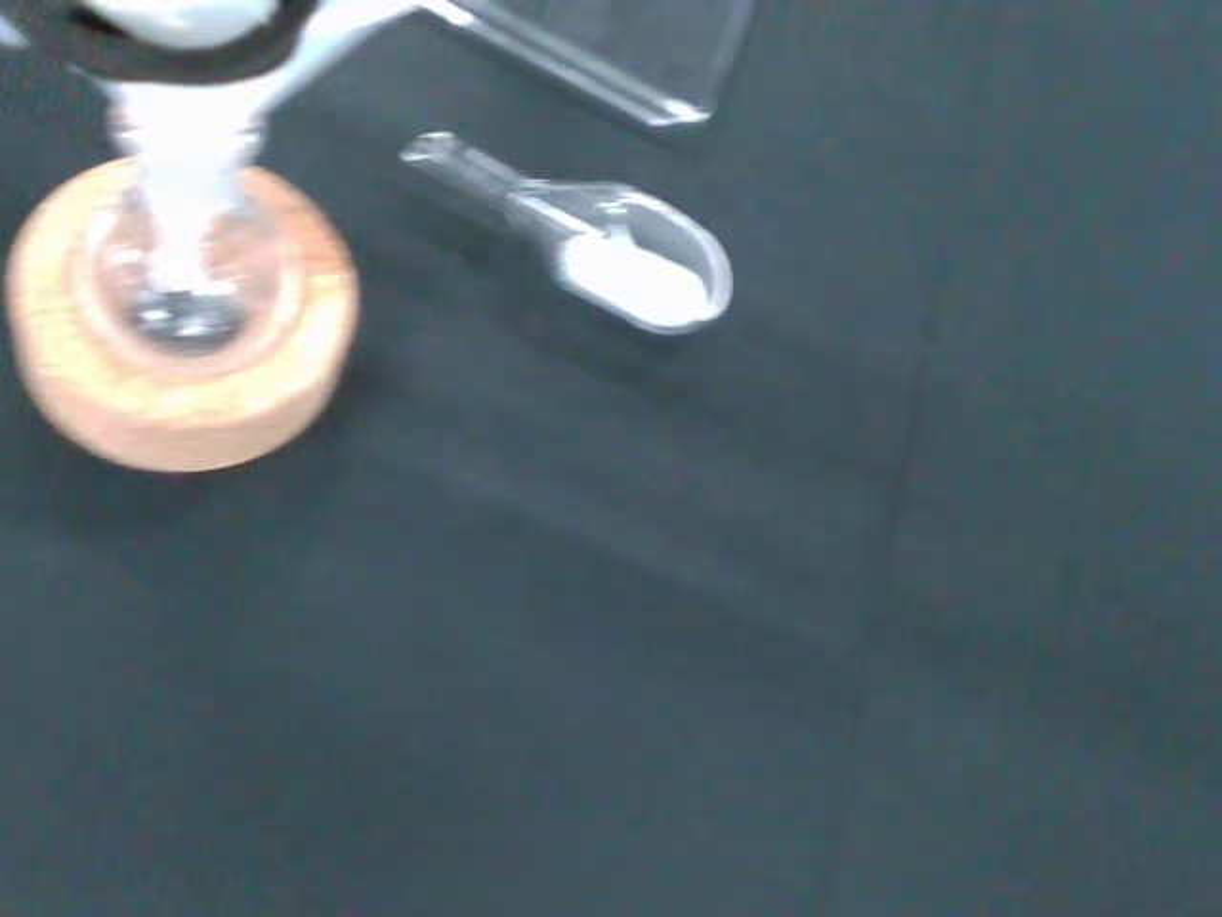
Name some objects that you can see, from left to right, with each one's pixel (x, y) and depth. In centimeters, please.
round wooden stand: [165, 417]; 27.9 cm
glass flask: [182, 268]; 27.7 cm
clear plastic scoop: [623, 251]; 36.7 cm
clear plastic tray: [663, 63]; 41.7 cm

